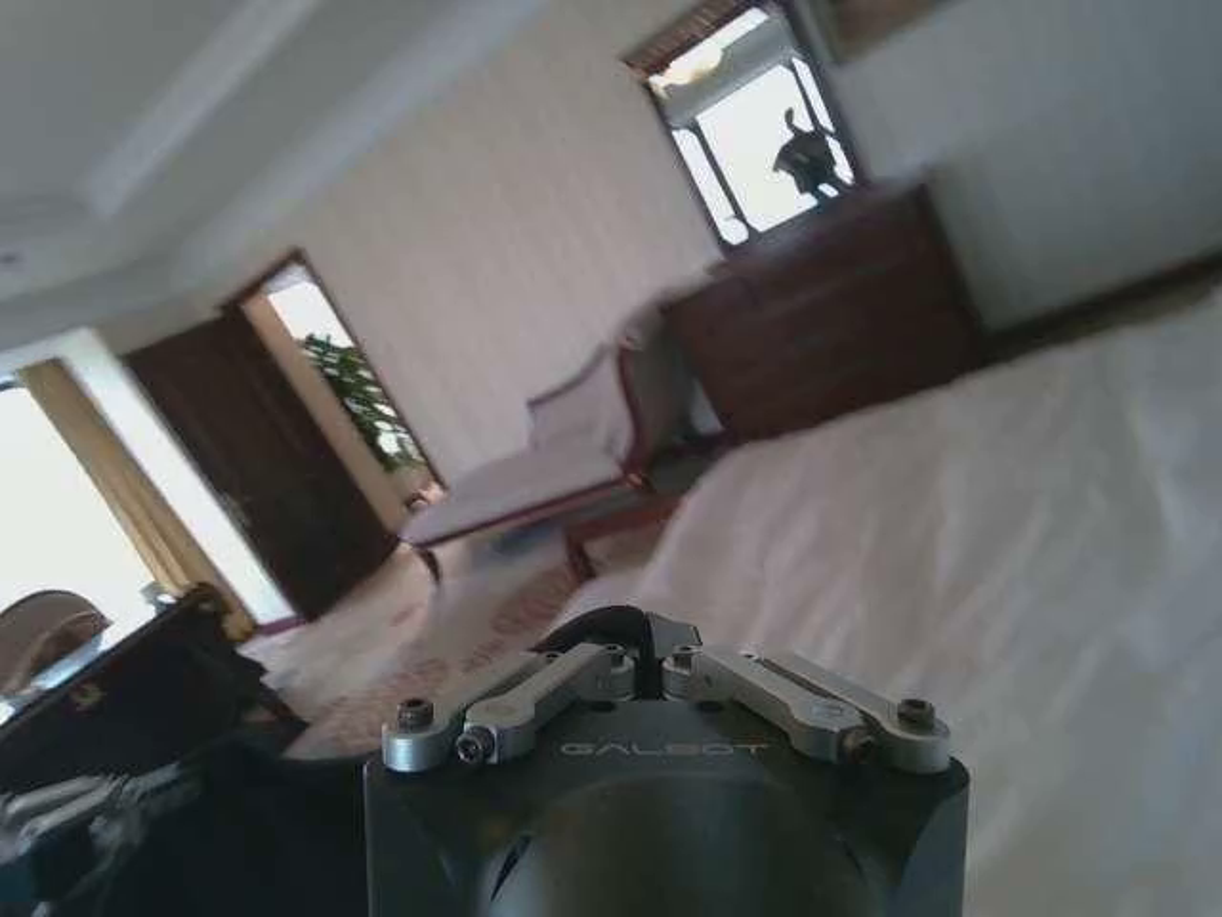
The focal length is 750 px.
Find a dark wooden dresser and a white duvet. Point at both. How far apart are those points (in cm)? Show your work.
Dark wooden dresser: at (846, 314), depth ≈ 297.3 cm
White duvet: at (990, 545), depth ≈ 102.3 cm
Difference across the image ≈ 83.4 cm
Depth difference = 297.3 - 102.3 = 195.0 cm
Straight-line distance = √(difference across the image² + depth difference²) = √(83.4² + 195.0²) = 212.1 cm
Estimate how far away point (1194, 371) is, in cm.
114.4
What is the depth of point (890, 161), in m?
3.09
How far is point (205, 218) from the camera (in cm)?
437.1
